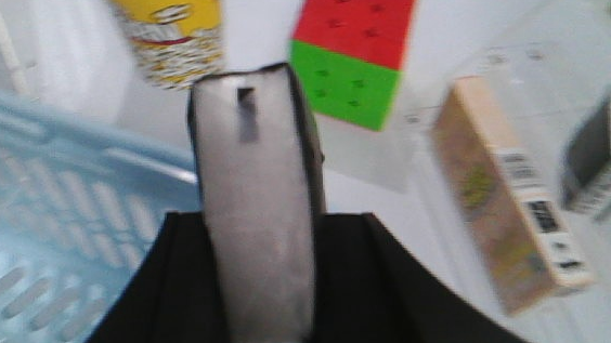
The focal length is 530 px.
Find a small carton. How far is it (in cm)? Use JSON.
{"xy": [535, 261], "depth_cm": 33.2}
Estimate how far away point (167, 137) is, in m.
0.47
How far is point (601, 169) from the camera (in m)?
0.31
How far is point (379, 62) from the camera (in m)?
0.40
